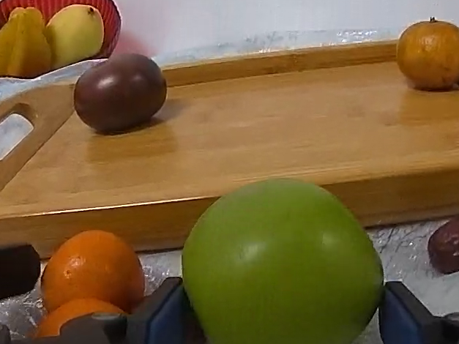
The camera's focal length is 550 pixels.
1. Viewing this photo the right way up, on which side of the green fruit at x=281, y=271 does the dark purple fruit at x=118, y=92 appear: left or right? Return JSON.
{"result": "left"}
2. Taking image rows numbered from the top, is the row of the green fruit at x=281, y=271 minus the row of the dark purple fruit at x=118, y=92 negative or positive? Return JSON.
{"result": "positive"}
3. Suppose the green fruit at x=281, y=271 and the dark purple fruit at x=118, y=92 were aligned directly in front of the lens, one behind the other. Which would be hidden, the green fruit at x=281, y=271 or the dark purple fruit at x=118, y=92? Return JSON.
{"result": "the dark purple fruit"}
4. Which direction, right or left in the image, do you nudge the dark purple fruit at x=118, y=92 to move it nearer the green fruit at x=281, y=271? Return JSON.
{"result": "right"}
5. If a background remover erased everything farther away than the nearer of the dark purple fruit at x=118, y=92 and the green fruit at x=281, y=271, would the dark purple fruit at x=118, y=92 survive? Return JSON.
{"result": "no"}
